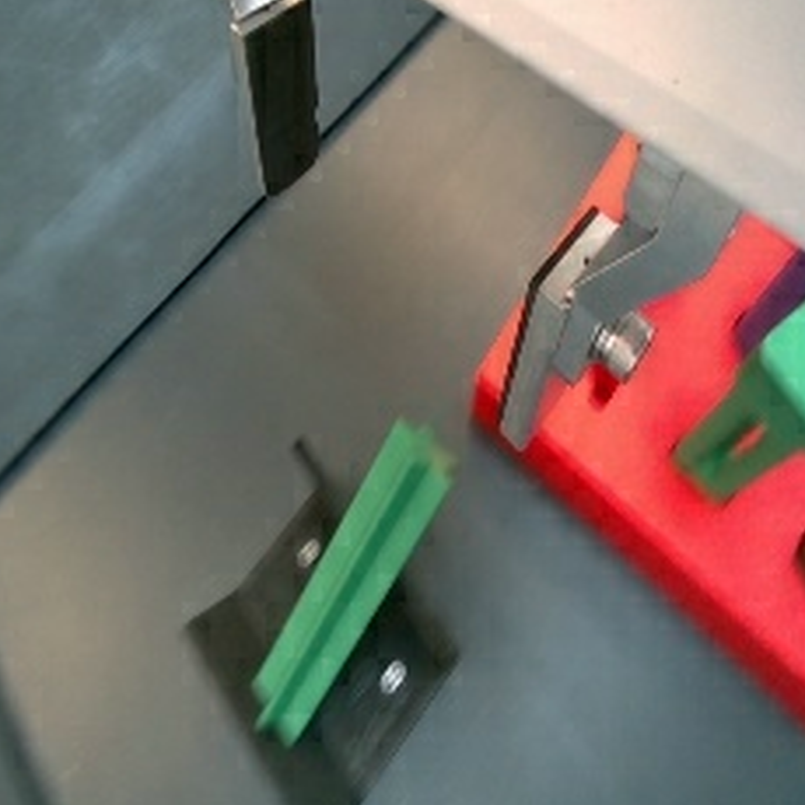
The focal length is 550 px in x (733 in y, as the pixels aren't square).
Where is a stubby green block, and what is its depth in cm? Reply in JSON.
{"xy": [775, 411], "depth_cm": 21.4}
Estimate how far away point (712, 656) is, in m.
0.313
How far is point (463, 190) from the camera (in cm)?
42.5
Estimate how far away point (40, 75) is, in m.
0.370
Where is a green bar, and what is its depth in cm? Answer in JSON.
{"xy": [407, 481], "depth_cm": 25.1}
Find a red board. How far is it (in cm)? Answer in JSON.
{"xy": [729, 565], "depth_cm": 28.0}
